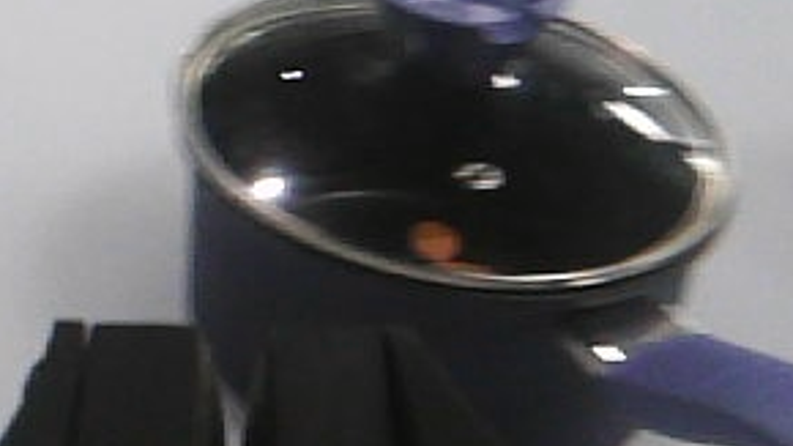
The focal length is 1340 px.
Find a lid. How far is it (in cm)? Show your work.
Pixel: (575, 168)
Edges: (193, 55), (726, 167)
Apparent size = sqrt((726 - 193)^2 + (167 - 55)^2) = 545 px
True size: about 17.1 cm
Depth = focal length * true size / apparent size = 1340 * 17.1 / 545 = 42.0 cm
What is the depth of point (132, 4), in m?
0.676
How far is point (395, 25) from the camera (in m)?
0.395
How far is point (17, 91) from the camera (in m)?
0.593
